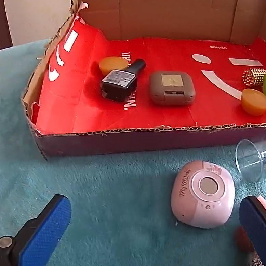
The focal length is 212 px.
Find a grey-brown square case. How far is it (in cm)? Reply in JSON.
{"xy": [172, 88], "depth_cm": 21.6}
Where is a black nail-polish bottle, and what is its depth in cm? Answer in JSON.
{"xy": [121, 80], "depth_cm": 21.8}
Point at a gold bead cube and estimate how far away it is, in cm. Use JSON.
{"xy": [253, 78], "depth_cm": 25.5}
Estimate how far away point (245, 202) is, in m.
0.102
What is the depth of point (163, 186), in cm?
16.5
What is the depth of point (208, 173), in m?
0.149
